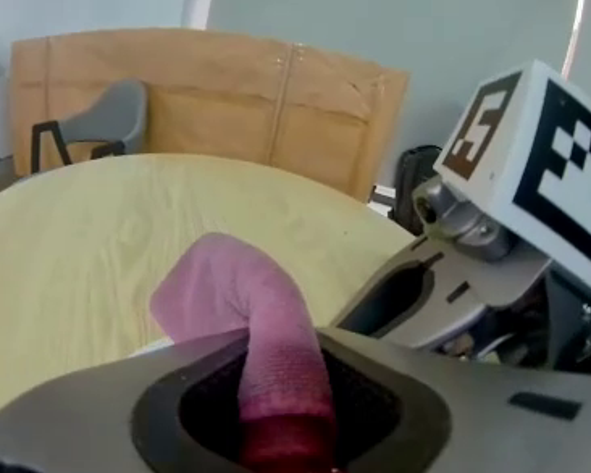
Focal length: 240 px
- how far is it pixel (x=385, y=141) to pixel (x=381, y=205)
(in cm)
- 50 centimetres
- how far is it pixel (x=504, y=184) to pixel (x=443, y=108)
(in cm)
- 120 centimetres
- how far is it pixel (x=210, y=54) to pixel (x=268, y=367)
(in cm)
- 96 centimetres
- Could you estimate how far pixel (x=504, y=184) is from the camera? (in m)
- 0.06 metres
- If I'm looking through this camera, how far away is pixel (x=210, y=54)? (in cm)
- 68 centimetres
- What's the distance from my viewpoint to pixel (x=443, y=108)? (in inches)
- 37 inches
